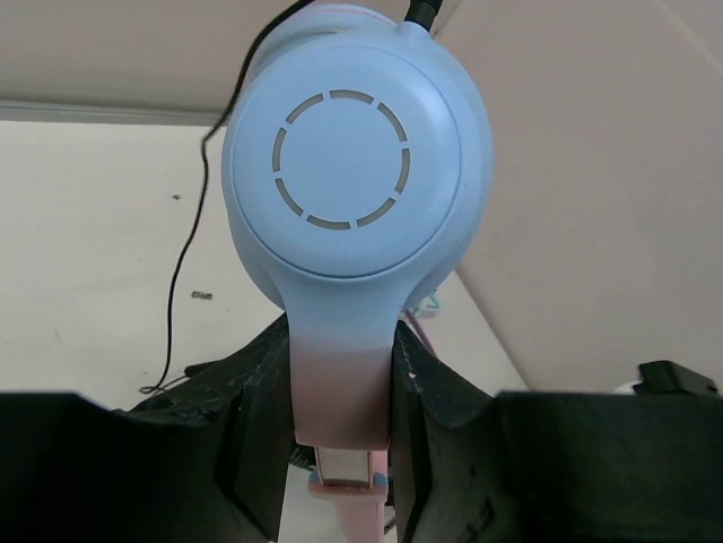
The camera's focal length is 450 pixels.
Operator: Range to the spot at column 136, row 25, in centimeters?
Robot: 60.1 centimeters
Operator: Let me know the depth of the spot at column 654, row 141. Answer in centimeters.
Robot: 67.2 centimeters
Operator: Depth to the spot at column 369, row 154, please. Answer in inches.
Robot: 4.1 inches
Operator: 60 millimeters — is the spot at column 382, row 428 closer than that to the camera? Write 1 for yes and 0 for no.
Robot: 0
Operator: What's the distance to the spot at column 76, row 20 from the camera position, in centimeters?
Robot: 55.8 centimeters
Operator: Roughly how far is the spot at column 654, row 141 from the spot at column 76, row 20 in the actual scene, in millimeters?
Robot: 828 millimeters
